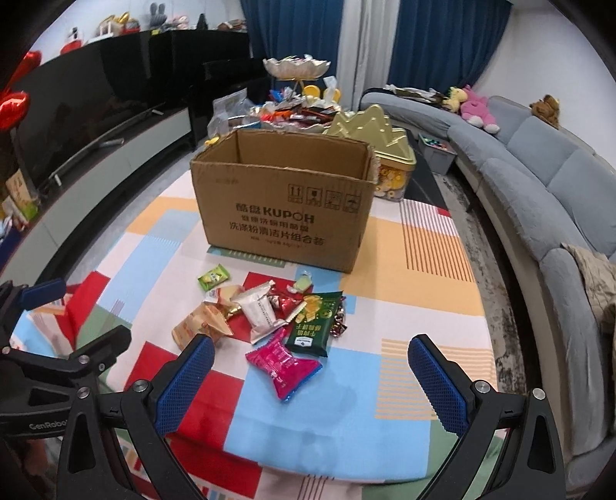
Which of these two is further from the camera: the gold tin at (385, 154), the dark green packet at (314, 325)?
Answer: That would be the gold tin.
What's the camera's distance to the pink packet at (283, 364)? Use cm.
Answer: Its depth is about 22.4 cm.
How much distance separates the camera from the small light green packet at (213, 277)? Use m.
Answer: The depth is 0.309 m.
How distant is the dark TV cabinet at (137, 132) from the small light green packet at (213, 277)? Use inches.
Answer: About 55.8 in, straight-line.
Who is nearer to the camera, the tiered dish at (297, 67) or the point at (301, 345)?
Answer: The closer one is the point at (301, 345).
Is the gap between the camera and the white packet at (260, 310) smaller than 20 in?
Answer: Yes.
